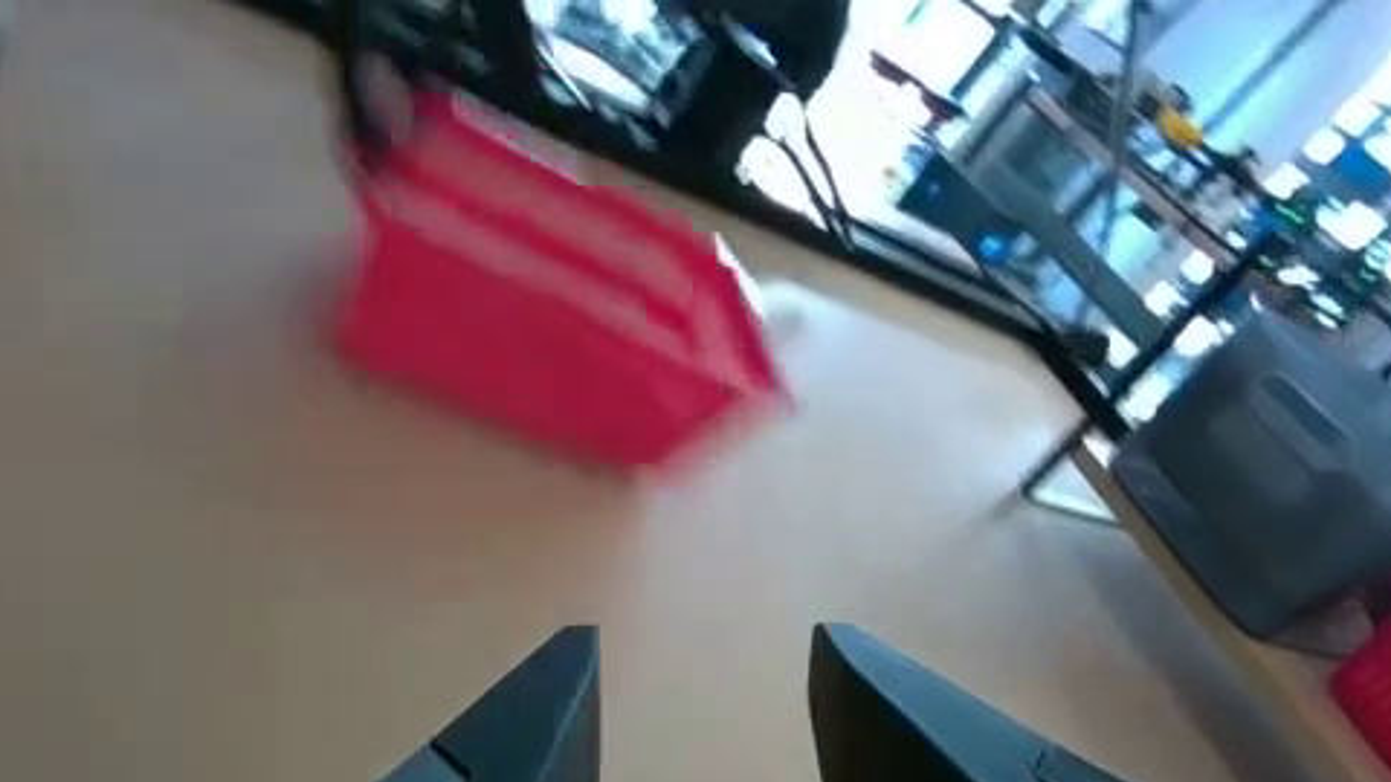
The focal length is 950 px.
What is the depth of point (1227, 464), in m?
0.451
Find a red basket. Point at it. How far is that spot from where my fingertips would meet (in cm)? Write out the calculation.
Where the fingertips would meet: pixel (739, 688), depth ≈ 10.9 cm
Red basket: pixel (546, 305), depth ≈ 28.8 cm
Forward = object depth - fingertip depth = 28.8 - 10.9 = 17.9 cm
Right of the fingertips ≈ -4.1 cm
Down from the fingertips ≈ -8.5 cm
Straight-line distance = √(forward² + right² + down²) = √(17.9² + (-4.1)² + (-8.5)²) = 20.2 cm
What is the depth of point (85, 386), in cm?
23.7
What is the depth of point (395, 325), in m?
0.293
